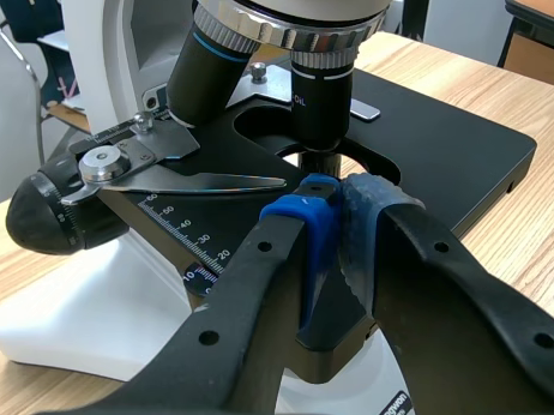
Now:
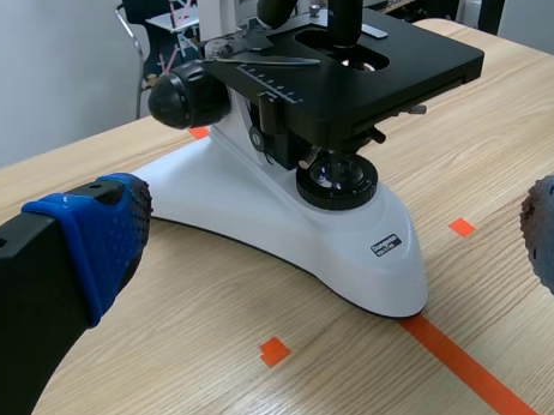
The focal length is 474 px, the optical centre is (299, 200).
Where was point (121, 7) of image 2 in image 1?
[5, 25]
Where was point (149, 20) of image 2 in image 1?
[41, 39]
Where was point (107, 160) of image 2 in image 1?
out of view
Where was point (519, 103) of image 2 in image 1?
hidden
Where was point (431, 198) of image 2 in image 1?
hidden
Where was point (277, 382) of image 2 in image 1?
out of view
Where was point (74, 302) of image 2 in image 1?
on the gripper
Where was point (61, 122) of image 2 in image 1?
out of view
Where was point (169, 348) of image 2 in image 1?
out of view
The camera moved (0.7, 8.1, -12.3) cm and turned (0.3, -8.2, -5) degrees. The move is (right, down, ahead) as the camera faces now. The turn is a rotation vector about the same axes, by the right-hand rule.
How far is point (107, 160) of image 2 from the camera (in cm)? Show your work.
Match in image 1: out of view, so can't triangulate
Depth by eye ≈ 54.7 cm
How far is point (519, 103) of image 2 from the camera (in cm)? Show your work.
Match in image 1: hidden, so can't triangulate
Depth by eye ≈ 61.7 cm
